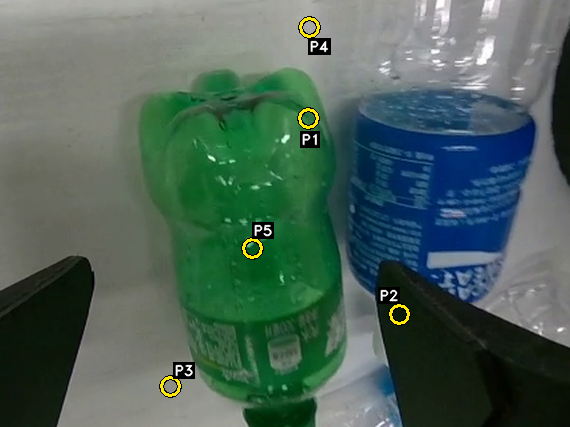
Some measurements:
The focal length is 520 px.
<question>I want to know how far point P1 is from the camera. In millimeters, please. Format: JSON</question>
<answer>{"value_mm": 157}</answer>
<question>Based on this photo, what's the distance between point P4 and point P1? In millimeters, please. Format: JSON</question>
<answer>{"value_mm": 52}</answer>
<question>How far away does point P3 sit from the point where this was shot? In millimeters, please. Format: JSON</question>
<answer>{"value_mm": 240}</answer>
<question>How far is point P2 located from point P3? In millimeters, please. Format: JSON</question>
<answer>{"value_mm": 149}</answer>
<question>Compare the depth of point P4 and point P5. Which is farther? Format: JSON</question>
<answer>{"value": "point P4"}</answer>
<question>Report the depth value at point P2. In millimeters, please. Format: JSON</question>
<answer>{"value_mm": 129}</answer>
